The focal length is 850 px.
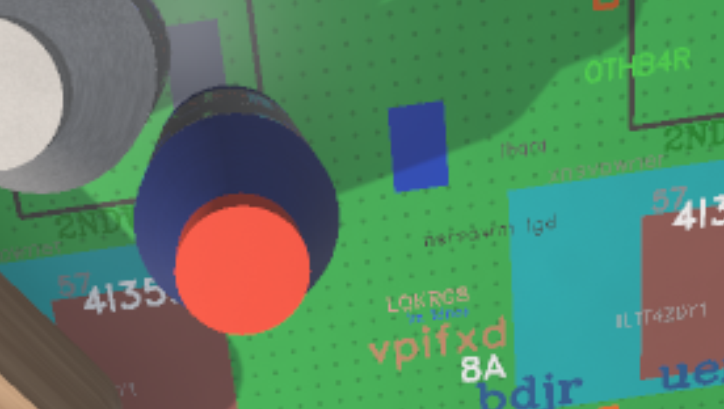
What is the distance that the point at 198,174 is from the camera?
0.676 ft

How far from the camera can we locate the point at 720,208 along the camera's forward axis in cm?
36.1

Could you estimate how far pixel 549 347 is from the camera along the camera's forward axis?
363 mm

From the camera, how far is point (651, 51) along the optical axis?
1.119 feet

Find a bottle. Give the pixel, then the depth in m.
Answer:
[240,232], 0.183 m

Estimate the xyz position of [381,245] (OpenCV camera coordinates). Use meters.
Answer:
(0.007, 0.017, 0.340)

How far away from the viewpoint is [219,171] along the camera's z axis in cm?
20.5

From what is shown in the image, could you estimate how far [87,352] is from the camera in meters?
0.329

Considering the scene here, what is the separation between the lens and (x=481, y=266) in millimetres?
349

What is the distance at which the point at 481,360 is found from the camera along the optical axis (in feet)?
1.178
